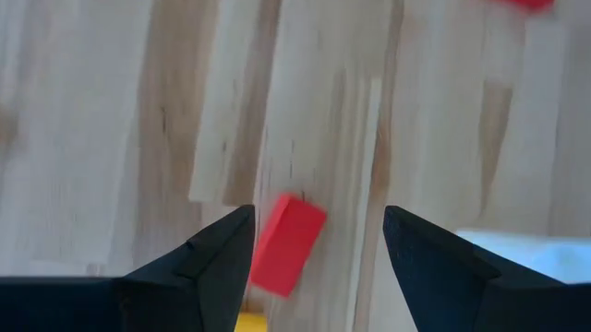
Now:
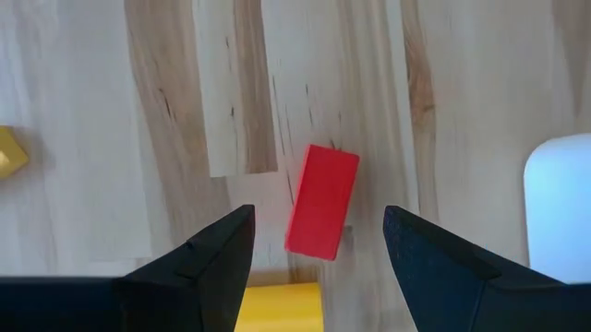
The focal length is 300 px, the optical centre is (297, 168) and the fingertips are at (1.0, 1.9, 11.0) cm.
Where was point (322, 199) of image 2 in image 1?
[290, 245]
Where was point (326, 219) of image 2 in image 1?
[289, 260]
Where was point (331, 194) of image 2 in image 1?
[298, 242]
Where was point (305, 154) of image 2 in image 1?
[281, 201]
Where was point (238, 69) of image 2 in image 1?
[239, 111]
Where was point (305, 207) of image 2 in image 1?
[273, 246]
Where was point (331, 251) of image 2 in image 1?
[288, 288]
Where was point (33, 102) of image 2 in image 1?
[21, 86]
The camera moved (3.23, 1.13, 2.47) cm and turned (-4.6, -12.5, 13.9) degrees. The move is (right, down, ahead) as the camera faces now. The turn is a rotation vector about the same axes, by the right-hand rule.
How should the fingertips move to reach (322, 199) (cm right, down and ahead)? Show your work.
Same point in image 1: (290, 245)
Lens distortion: small
Without the rotation = (290, 245) rotated by (4.6, 12.5, -13.9) degrees = (371, 213)
Disparity in x = 371 - 322 = 49 px
Pixels from centre = 371 - 297 = 74 px
Depth = (focal length × move right - pixels from centre × move ahead) / disparity = (300 × 3.23 - 74 × 2.47) / 49 = (969 - 182.78) / 49 = 786.22 / 49 = 16.0 cm
Right of the camera = (x - centre x) × depth / focal length = (322 - 297) × 16.0 / 300 = 1.3 cm
Down from the camera = (y - centre y) × depth / focal length = (199 - 168) × 16.0 / 300 = 1.7 cm
From the fingertips = (right, down, depth) - fingertips = (1.3, 1.7, 16.0) - (1.0, 1.9, 11.0) = (0.3, -0.2, 5.0) cm
Between the fingers? no
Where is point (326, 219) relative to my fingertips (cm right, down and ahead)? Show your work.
Same point in image 1: (289, 260)
Lens distortion: small
Without the rotation = (289, 260) rotated by (4.6, 12.5, -13.9) degrees = (374, 228)
Disparity in x = 374 - 326 = 48 px
Pixels from centre = 374 - 297 = 77 px
Depth = (focal length × move right - pixels from centre × move ahead) / disparity = (300 × 3.23 - 77 × 2.47) / 48 = (969 - 190.19) / 48 = 778.81 / 48 = 16.2 cm
Right of the camera = (x - centre x) × depth / focal length = (326 - 297) × 16.2 / 300 = 1.6 cm
Down from the camera = (y - centre y) × depth / focal length = (219 - 168) × 16.2 / 300 = 2.8 cm
From the fingertips = (right, down, depth) - fingertips = (1.6, 2.8, 16.2) - (1.0, 1.9, 11.0) = (0.6, 0.9, 5.2) cm
Between the fingers? no
